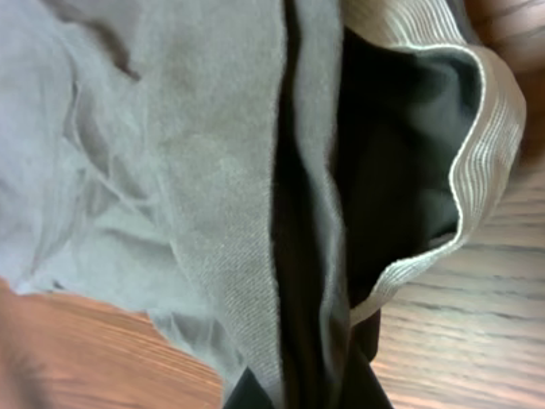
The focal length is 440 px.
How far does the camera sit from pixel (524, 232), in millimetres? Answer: 142mm
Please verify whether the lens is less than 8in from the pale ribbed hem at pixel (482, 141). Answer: yes
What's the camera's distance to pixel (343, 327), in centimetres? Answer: 8.2cm
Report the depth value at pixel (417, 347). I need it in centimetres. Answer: 18.6cm
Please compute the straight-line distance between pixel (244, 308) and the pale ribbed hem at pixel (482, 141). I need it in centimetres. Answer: 6.7cm
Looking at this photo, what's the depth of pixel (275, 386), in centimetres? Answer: 6.9cm
